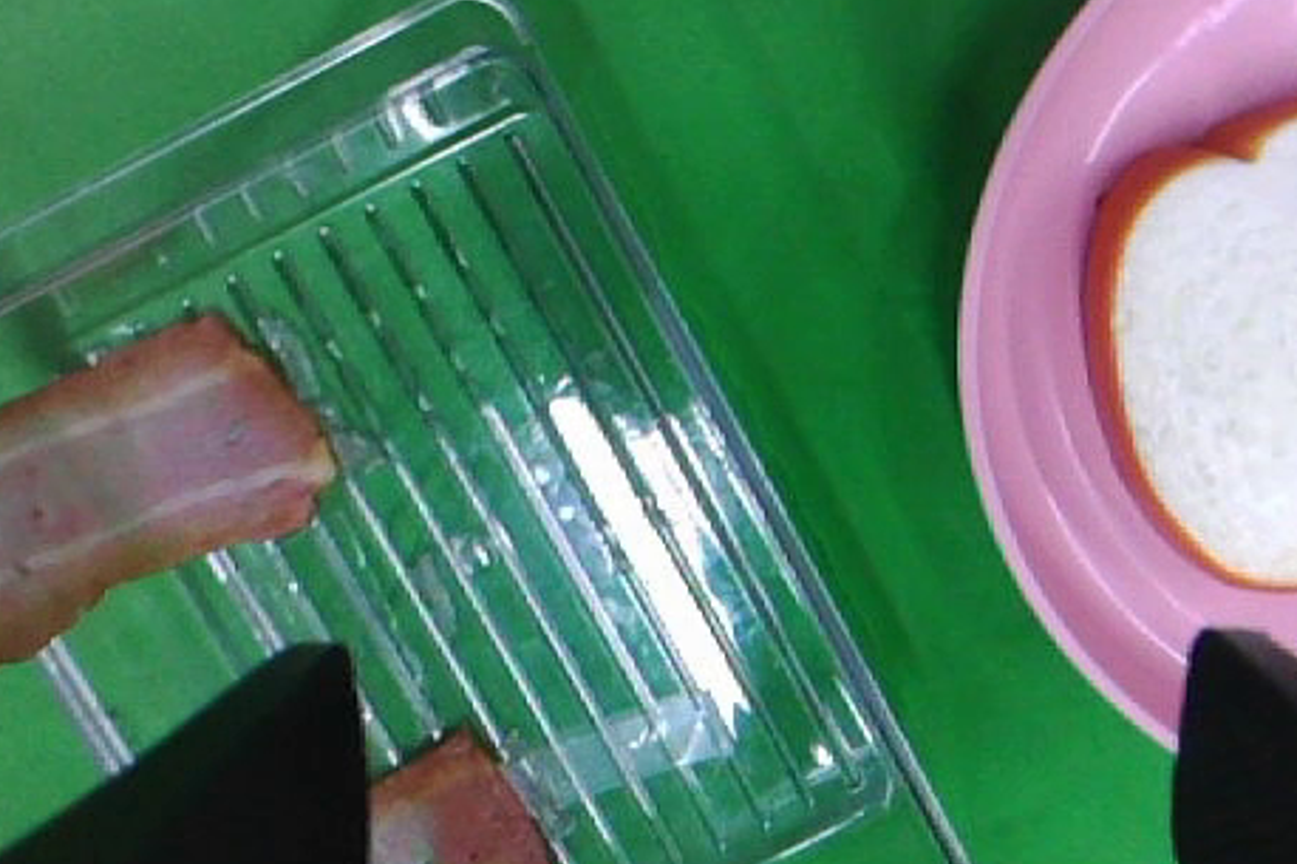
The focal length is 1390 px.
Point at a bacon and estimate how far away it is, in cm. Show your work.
Position in the image: (171, 451)
Opposite edges: (27, 397), (102, 592)
Size in the image = √((102 − 27)² + (592 − 397)²) = 209 px
True size ≈ 4.2 cm
Distance from the camera = focal length × true size / size in the image = 1390 × 4.2 / 209 = 27.9 cm
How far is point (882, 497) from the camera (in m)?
0.31
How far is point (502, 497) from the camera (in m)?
0.30
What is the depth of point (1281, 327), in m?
0.27
